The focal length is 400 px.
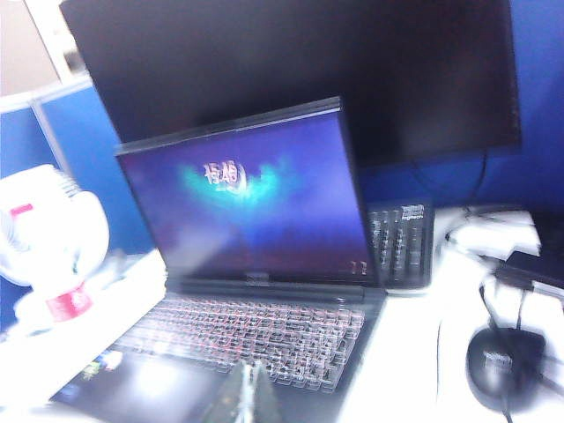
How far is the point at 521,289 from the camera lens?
445 millimetres

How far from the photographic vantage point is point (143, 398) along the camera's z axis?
0.422m

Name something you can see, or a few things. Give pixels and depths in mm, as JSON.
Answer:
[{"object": "separate black keyboard", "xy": [401, 242], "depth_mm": 542}, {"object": "lid", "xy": [256, 203], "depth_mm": 502}]

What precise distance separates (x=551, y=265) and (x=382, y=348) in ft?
0.668

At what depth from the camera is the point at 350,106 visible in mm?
530

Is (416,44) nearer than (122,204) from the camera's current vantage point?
Yes

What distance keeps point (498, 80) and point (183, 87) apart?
1.410 feet

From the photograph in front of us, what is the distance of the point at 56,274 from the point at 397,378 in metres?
0.491

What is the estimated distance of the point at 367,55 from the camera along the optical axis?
49.1 centimetres

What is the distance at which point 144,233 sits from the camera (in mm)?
1052

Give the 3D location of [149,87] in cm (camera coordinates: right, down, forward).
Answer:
(-22.0, -19.6, 64.3)

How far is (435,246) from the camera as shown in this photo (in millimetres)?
575

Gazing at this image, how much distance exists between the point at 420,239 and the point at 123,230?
0.837m

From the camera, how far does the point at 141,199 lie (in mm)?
604

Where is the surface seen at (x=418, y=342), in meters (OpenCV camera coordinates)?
(0.135, 0.136, 0.414)

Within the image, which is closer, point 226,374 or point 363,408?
point 363,408

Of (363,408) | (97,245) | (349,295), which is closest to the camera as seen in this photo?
(363,408)

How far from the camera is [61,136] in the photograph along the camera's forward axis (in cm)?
102.0
